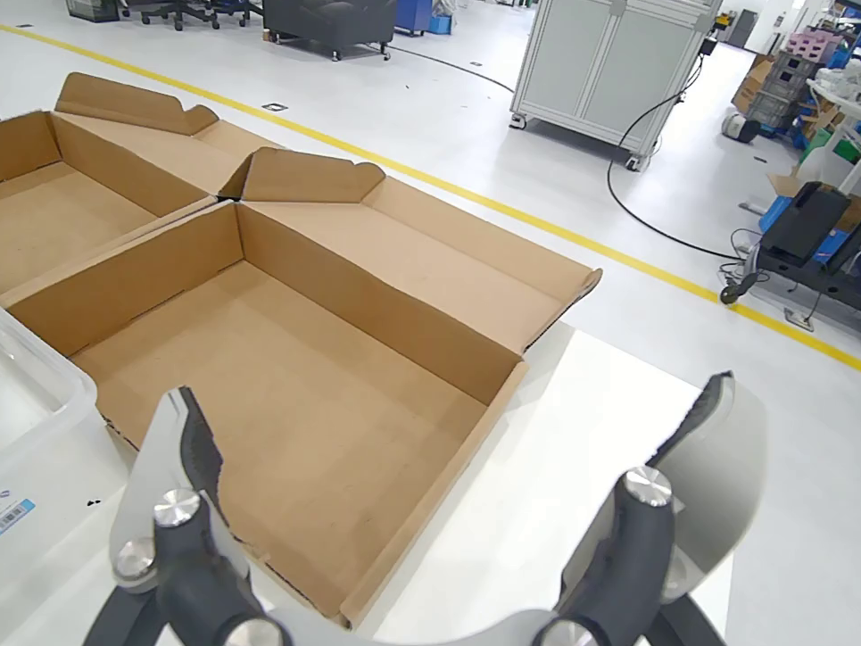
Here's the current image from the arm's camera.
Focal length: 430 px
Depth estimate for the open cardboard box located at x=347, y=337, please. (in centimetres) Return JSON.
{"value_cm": 40.9}

